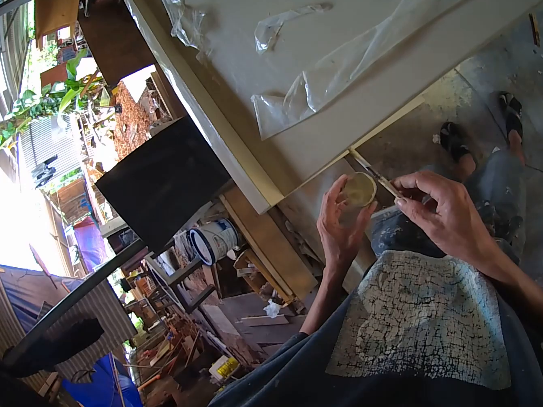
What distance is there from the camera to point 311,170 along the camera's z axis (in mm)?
172

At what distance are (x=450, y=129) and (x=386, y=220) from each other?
76.0 centimetres

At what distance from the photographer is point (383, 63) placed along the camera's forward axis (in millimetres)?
106

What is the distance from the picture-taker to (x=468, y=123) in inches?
32.66

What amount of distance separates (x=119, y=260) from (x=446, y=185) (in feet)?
3.825

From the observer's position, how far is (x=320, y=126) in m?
0.152

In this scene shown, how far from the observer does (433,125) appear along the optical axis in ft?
3.161

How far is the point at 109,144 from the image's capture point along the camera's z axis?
8.198 ft

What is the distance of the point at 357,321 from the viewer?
0.771 ft

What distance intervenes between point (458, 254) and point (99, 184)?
1253 millimetres

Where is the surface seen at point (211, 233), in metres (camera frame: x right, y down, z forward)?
(-0.300, 0.147, 1.209)

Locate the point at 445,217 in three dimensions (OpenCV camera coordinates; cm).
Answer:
(18.1, 1.6, 21.4)

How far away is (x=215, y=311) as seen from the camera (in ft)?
8.756

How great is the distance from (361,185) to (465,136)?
90.7 centimetres

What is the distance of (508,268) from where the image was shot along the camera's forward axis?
17.2cm

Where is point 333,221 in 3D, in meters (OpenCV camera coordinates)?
(0.099, 0.029, 0.389)
